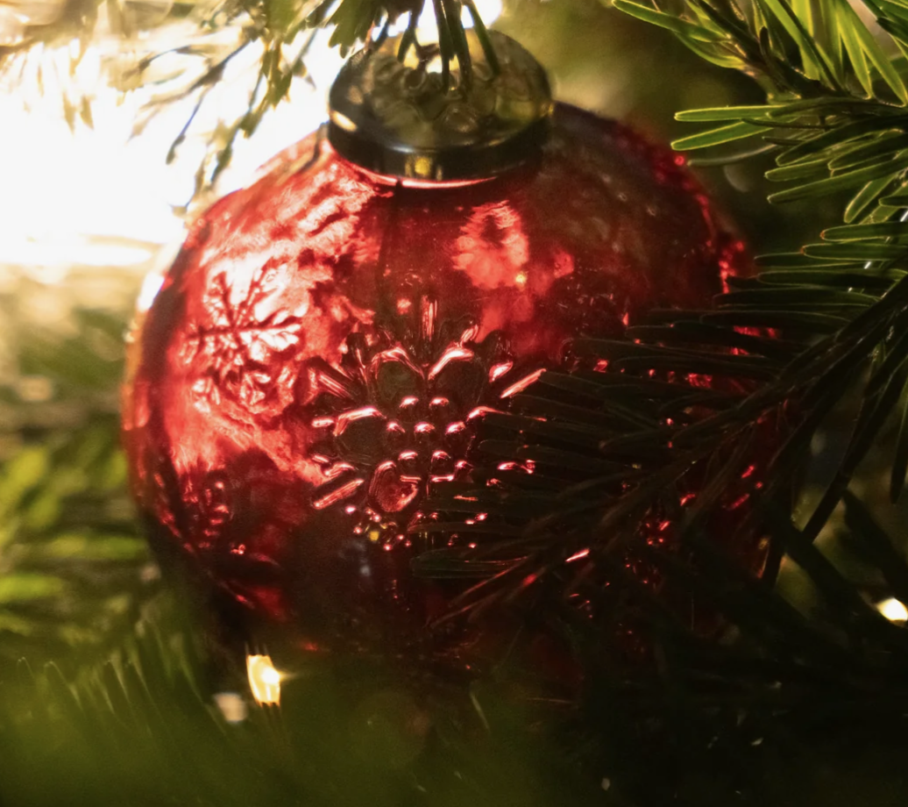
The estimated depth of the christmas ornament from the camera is 15 centimeters.
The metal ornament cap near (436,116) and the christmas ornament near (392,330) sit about 3 centimeters from each other.
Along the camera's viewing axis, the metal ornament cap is 16 centimeters out.
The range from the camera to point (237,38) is 17 centimeters.
